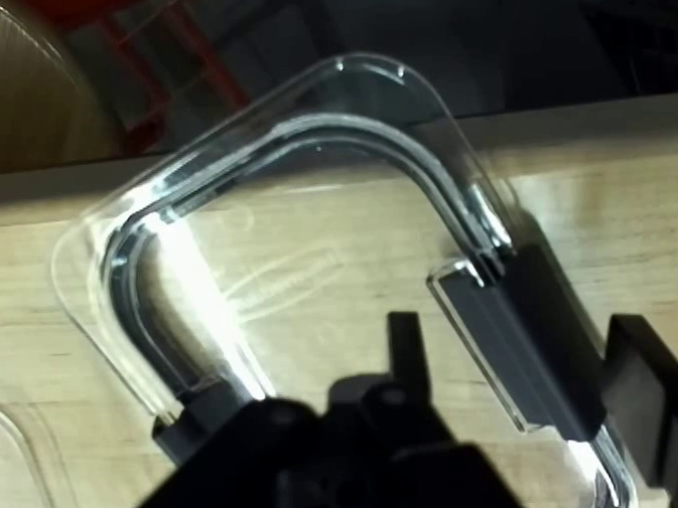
What's the camera's distance to the lid seen at 324,307? I need it in mm. -> around 227 millimetres
Which is at a greater distance from the camera, the point at 326,343 or the point at 430,25? -> the point at 430,25
How far back from the lens is the point at 56,290? I need it in mm. -> around 245 millimetres
Does the point at 54,77 or the point at 573,72 sit farther from the camera? -> the point at 54,77
What's the camera depth reading for the point at 563,334? I need it in mm. -> around 200 millimetres
how far away is the point at 586,348 from the camera in this shot
I need it in mm. -> around 204 millimetres
If I drew a straight line from the lid seen at 324,307 to the point at 586,348, how long would it be? I need it in mm. -> around 79 millimetres
